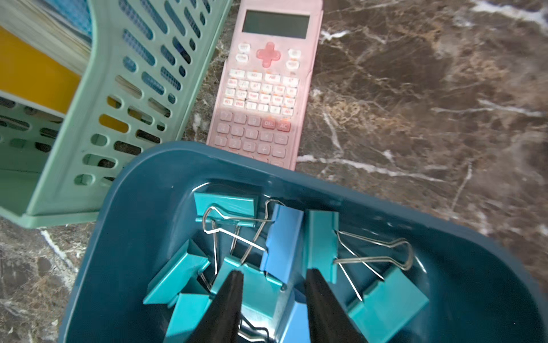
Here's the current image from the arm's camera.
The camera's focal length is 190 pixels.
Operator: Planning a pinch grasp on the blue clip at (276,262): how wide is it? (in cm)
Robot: 2.4 cm
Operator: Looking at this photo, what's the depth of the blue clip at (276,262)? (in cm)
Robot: 15.2 cm
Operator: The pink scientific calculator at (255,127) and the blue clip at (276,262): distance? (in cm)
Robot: 10.5 cm
